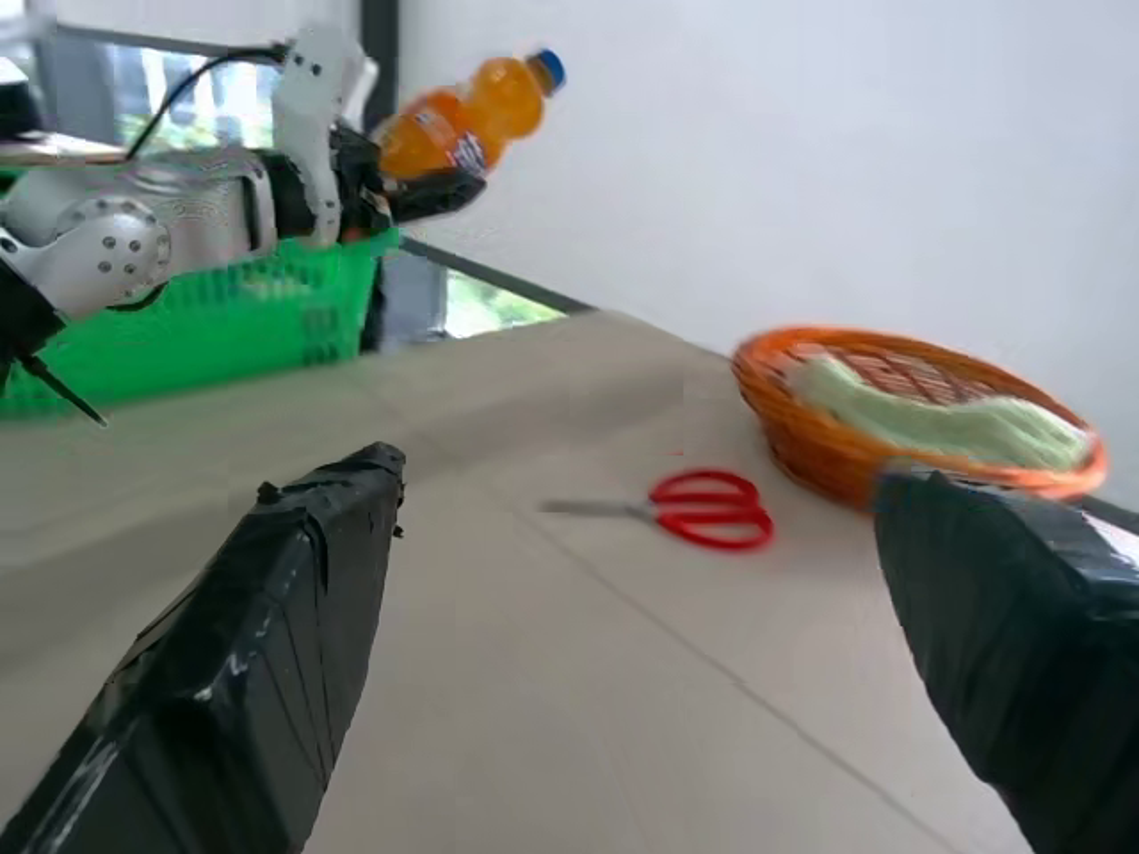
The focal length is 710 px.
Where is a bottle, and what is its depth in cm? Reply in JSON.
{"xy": [456, 125], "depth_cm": 44.4}
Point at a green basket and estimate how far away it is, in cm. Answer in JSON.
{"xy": [290, 310], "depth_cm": 61.5}
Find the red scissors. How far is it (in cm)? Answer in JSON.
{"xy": [698, 511], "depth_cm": 48.6}
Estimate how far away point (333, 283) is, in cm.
62.7
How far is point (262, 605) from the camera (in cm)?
6.1
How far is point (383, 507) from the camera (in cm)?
9.0
